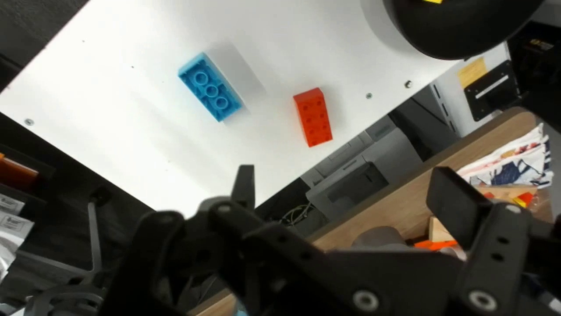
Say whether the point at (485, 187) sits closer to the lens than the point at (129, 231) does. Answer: yes
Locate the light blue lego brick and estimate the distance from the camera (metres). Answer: (210, 87), 0.334m
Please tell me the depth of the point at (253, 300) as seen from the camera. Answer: 0.101m
